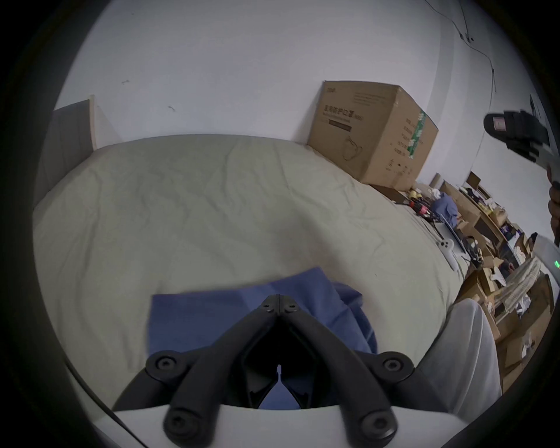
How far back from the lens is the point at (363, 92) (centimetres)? Approximately 57.2 centimetres.
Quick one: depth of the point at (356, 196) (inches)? The point at (356, 196) sits about 21.2 inches away.
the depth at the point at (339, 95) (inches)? It's roughly 28.6 inches from the lens.
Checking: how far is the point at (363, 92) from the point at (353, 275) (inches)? They're about 33.3 inches apart.
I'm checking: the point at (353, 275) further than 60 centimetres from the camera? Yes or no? No
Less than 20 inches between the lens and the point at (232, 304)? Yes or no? Yes
